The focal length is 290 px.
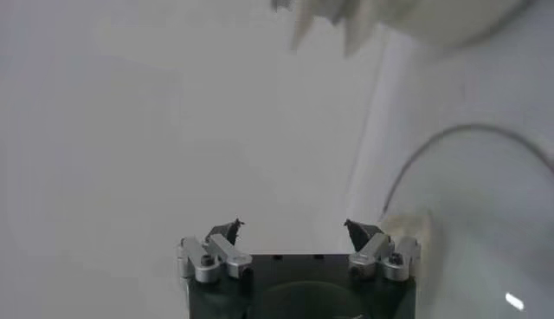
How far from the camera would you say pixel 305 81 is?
599 mm

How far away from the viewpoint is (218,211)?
2.033ft

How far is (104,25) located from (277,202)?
505 millimetres

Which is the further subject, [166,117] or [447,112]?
[166,117]

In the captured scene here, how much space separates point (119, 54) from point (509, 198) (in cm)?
66.2

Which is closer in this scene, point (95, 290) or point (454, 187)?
point (454, 187)

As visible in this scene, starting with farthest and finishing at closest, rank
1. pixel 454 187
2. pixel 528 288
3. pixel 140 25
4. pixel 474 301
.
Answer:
1. pixel 140 25
2. pixel 454 187
3. pixel 474 301
4. pixel 528 288

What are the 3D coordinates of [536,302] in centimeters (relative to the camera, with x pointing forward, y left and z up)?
(18.7, -17.1, -9.1)

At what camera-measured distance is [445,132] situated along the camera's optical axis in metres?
0.30

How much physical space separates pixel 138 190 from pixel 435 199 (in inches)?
21.82

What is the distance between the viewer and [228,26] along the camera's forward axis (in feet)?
1.90

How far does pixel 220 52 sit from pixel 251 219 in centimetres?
35.7

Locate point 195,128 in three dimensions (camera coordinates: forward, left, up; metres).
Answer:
(0.598, 0.172, 0.074)

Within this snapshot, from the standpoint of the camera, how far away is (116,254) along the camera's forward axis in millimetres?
617

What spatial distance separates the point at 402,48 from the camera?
17.43 inches

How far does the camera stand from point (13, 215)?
596mm

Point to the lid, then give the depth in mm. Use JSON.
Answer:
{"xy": [485, 217], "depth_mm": 235}

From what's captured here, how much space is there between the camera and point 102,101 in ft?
1.91
